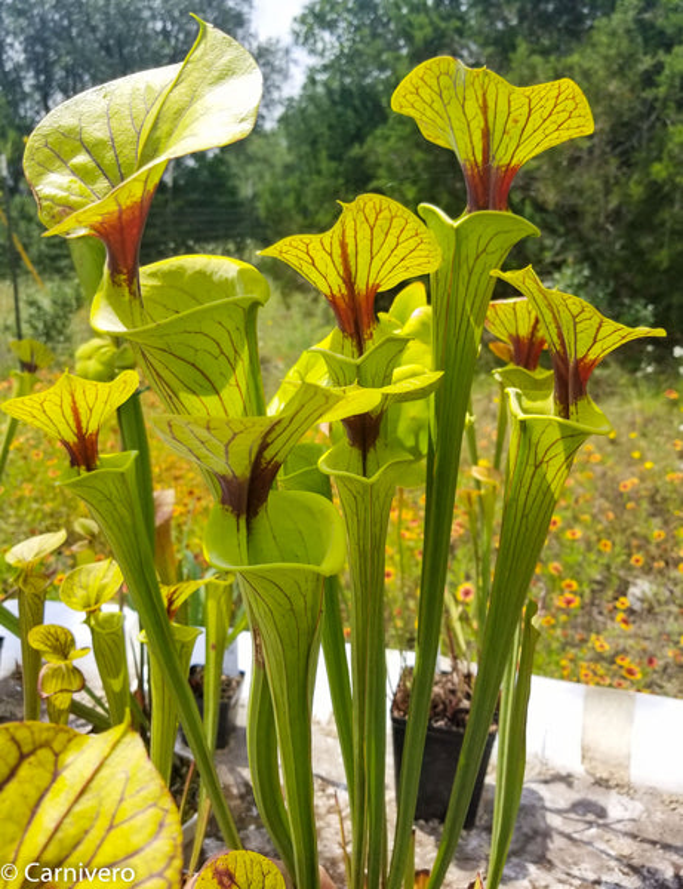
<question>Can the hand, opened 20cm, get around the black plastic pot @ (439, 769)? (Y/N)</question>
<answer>Y.</answer>
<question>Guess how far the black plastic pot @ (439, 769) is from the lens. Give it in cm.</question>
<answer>89.3cm.</answer>
